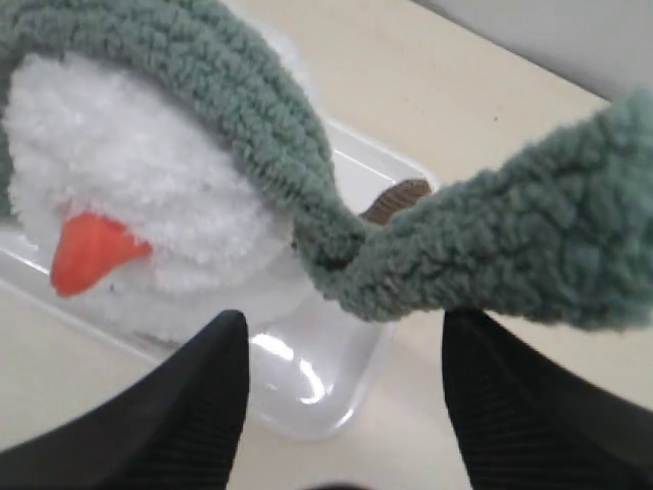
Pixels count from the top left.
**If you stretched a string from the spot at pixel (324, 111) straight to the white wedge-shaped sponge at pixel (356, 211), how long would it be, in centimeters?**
I can't tell, because I don't see any white wedge-shaped sponge.

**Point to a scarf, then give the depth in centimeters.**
(256, 123), 14.2 centimeters

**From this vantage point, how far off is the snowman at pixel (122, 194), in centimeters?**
From the viewpoint of this photo, the snowman at pixel (122, 194) is 14.8 centimeters away.

